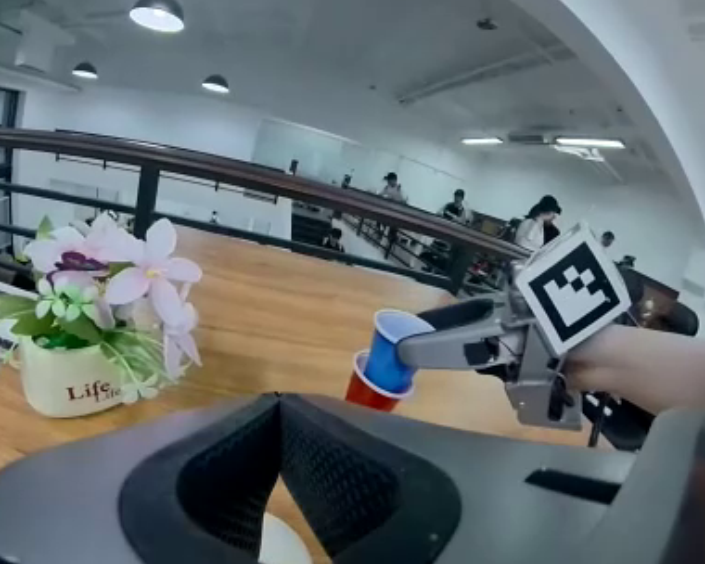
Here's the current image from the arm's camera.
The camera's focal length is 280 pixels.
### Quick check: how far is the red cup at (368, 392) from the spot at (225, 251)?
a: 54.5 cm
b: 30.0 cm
a

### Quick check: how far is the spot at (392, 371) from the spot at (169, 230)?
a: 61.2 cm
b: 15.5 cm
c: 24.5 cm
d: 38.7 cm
c

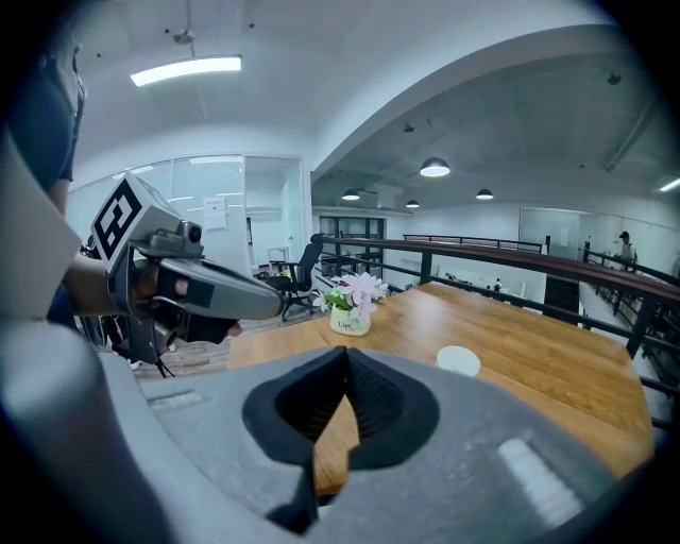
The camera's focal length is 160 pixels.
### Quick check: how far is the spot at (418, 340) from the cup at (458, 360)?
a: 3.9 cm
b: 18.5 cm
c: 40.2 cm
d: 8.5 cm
b

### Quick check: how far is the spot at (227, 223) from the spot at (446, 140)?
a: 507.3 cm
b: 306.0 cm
a

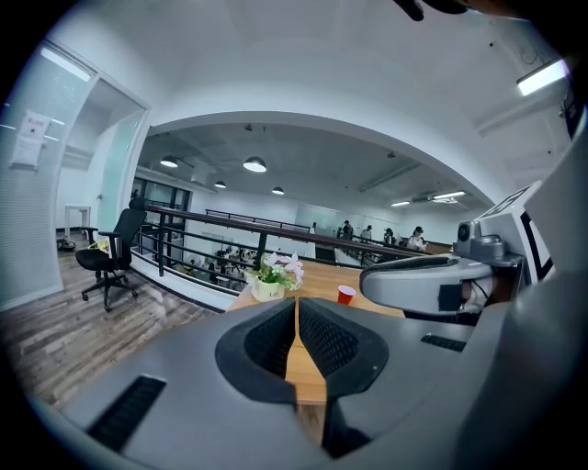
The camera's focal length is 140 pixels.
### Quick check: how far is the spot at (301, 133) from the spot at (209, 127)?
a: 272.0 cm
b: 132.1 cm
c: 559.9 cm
a

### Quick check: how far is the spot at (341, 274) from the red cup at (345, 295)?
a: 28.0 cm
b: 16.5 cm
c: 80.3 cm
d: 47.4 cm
d

